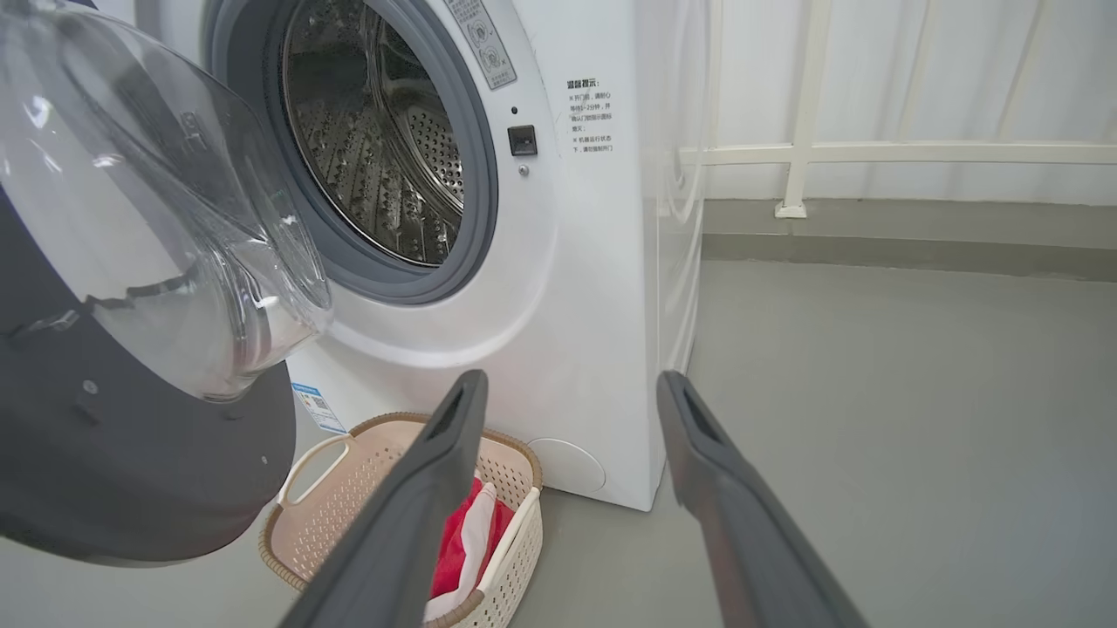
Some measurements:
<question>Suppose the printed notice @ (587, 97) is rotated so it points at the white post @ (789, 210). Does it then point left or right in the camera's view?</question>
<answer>right</answer>
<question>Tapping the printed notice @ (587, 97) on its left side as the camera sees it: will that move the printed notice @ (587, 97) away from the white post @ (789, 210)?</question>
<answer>no</answer>
